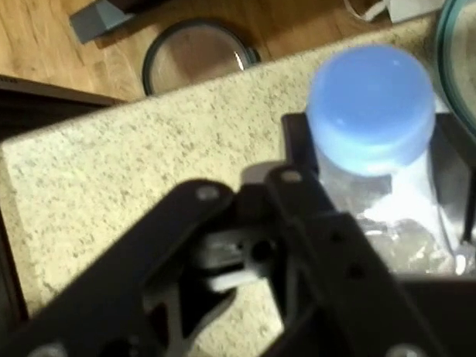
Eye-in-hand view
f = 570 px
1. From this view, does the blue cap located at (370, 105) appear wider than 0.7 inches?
yes
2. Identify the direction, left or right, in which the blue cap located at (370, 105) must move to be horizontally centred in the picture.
left
